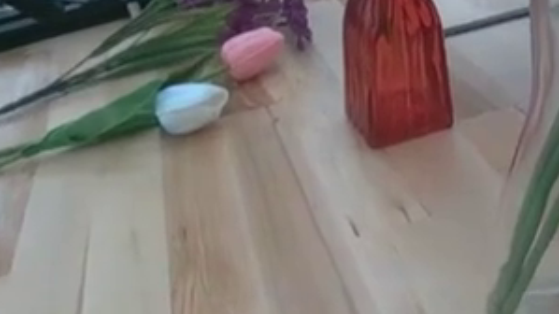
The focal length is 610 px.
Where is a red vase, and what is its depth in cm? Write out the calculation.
Pixel: (401, 40)
Endpoints: (343, 37), (441, 24)
Apparent size = √((441 - 343)² + (37 - 24)²) = 99 px
Real size ≈ 5.4 cm
Depth = focal length × real size / apparent size = 610 × 5.4 / 99 = 33.3 cm
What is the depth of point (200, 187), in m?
0.355
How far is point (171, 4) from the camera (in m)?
0.562
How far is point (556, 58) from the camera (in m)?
0.165
